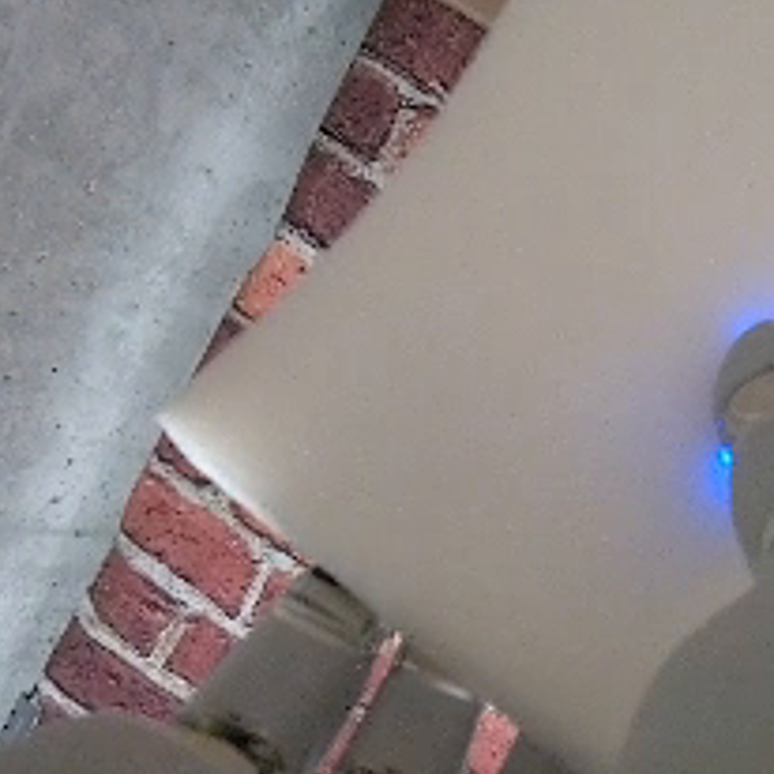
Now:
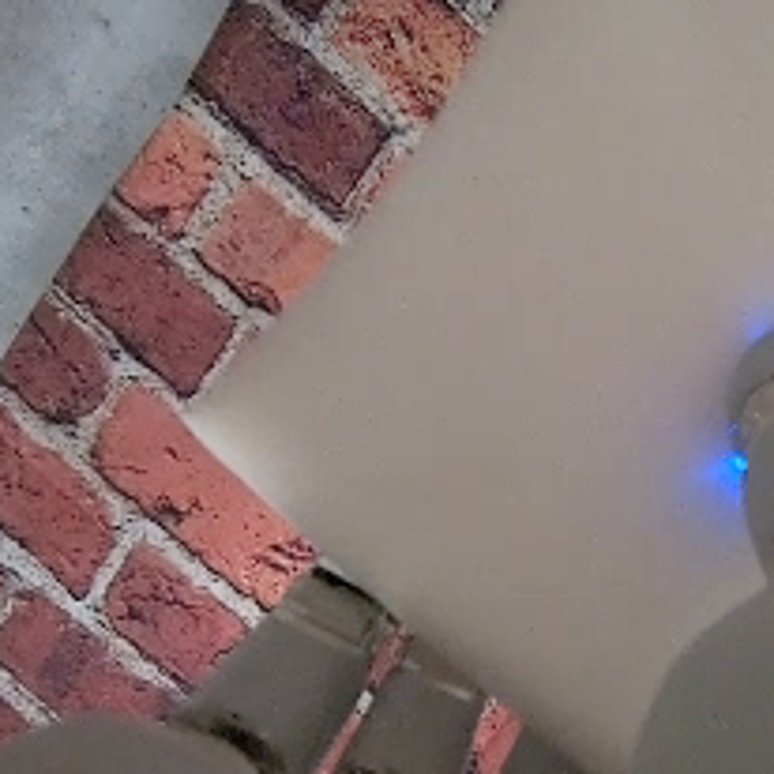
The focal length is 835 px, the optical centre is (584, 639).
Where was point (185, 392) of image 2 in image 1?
hidden
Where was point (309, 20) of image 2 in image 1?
[371, 159]
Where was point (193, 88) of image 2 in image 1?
[287, 221]
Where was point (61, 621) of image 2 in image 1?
[222, 637]
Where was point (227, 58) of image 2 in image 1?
[311, 194]
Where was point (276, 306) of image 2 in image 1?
hidden
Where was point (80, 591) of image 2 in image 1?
[234, 612]
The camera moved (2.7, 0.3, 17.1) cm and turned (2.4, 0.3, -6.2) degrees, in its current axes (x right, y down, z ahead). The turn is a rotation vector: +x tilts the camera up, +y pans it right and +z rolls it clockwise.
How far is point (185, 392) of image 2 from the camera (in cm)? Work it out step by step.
Match in image 1: hidden, so can't triangulate
Depth ≈ 50.8 cm
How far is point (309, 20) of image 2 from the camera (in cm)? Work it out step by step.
Match in image 1: (371, 159)
Lens distortion: small, but non-square pixels can throw off triangulation
Depth ≈ 48.5 cm
